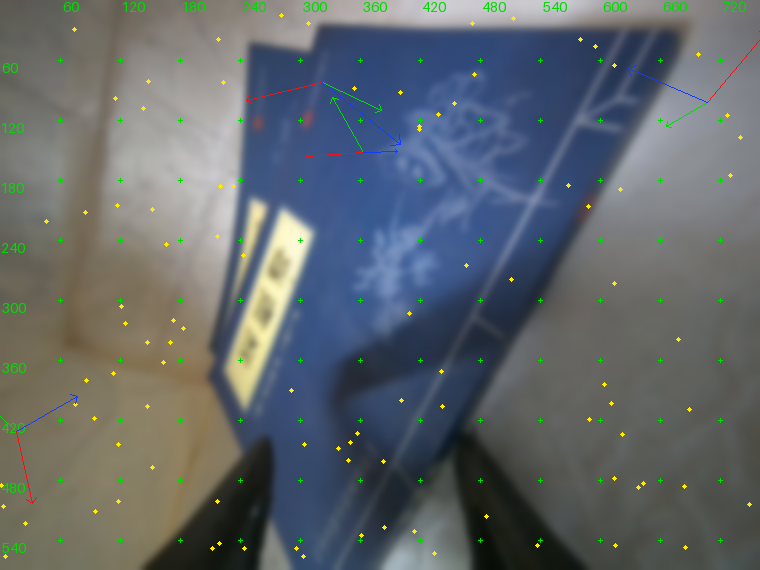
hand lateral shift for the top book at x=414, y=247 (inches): 0.5 right
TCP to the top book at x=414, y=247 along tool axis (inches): 1.1
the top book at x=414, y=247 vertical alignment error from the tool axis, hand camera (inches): 2.1 up
